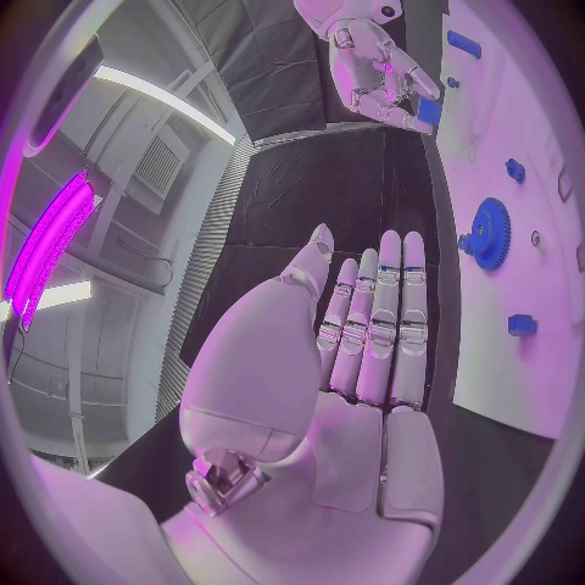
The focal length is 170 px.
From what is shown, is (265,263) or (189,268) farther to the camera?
(189,268)

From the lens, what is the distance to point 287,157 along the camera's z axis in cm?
106.4

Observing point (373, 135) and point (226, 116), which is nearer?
point (373, 135)

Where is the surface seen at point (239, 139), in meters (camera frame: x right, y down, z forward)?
(-0.667, -1.495, 1.594)

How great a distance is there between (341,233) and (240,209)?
81.3cm

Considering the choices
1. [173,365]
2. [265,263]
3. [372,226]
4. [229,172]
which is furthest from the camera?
[229,172]

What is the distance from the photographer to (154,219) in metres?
1.42

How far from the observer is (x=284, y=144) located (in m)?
1.13

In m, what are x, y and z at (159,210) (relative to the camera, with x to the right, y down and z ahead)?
(-1.584, -0.787, 1.446)

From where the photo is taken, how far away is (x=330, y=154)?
2.940 feet

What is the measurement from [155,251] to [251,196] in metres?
1.33

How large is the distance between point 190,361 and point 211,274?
1.708 ft

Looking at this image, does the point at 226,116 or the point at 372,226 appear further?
the point at 226,116

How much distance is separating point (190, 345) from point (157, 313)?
2.506 ft

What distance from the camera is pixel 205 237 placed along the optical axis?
4.335 feet

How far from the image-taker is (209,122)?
4.256 ft

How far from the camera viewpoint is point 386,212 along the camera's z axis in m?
0.66

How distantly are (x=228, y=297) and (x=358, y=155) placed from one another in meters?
1.06

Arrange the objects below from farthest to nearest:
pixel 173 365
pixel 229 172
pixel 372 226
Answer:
pixel 229 172 > pixel 173 365 > pixel 372 226

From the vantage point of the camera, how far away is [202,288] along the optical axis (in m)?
1.16

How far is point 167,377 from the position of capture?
3.828 feet

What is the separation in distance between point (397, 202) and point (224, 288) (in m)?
1.06

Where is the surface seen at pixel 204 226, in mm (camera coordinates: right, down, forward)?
(-865, -523, 1386)
